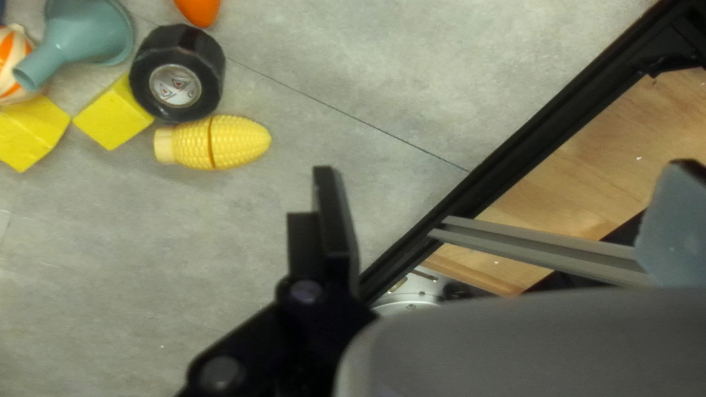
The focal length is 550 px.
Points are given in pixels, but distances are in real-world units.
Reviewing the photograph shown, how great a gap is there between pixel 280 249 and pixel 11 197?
0.226 metres

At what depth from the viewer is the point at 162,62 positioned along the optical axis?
1.015ft

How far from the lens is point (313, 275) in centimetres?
11.2

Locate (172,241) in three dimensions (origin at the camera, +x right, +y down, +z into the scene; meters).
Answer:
(-0.157, 0.038, 0.470)

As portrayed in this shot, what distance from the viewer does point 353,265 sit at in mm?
114

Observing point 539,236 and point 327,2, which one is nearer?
point 327,2

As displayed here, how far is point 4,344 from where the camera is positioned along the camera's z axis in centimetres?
58.0

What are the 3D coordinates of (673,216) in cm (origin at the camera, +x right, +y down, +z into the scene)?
(8.1, 0.4, 15.1)

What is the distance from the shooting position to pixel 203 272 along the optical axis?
503mm

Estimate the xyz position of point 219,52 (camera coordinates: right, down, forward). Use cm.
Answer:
(-8.2, -9.0, 33.2)

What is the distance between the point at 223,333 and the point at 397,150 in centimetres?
29.9

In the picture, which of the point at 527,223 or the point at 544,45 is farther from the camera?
the point at 527,223

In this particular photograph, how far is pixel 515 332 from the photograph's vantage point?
0.263ft

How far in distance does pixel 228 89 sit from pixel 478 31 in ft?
0.534

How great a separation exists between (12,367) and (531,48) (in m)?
0.642

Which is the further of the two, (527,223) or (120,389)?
(120,389)

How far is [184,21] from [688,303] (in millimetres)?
308

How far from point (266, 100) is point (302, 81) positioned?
0.029m

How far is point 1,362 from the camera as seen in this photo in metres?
0.607

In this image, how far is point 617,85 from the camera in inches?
13.99

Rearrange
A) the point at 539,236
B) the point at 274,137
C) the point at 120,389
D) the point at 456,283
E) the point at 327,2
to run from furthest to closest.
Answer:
the point at 120,389
the point at 456,283
the point at 274,137
the point at 539,236
the point at 327,2

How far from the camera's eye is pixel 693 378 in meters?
0.075

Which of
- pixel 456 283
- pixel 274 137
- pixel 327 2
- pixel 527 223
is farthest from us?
pixel 456 283
